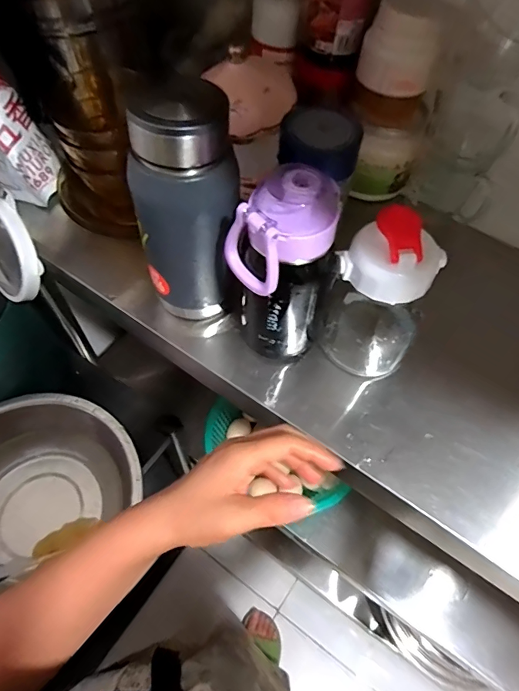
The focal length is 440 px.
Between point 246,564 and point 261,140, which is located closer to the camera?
point 261,140

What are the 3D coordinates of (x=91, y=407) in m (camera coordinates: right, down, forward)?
(-0.237, 0.088, 0.616)

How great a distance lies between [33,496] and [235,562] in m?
0.79

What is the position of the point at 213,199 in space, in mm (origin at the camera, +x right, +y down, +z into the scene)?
(-37, -121, 361)

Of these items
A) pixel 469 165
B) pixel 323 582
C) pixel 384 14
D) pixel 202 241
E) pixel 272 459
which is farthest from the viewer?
pixel 323 582

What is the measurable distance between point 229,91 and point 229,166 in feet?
0.40

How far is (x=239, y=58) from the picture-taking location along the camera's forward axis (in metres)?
0.43

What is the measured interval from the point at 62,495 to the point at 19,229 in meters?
0.37

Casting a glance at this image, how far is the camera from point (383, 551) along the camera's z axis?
76.9cm

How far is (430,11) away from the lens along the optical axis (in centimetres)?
43.4

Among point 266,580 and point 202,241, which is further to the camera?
point 266,580

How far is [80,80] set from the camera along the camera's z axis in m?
0.53

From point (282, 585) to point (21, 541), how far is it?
831 millimetres

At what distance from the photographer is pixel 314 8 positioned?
473mm

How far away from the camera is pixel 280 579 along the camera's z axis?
122.1cm

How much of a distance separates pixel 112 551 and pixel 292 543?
1.02m

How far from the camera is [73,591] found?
0.32 metres

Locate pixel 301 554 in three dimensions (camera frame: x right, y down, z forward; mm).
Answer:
(117, 582, 1223)

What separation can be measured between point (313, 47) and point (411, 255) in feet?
1.05

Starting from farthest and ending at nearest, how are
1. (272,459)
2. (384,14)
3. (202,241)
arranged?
(384,14)
(202,241)
(272,459)

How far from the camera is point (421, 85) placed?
1.601 feet

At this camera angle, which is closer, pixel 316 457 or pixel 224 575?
pixel 316 457

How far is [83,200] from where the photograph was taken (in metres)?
0.56
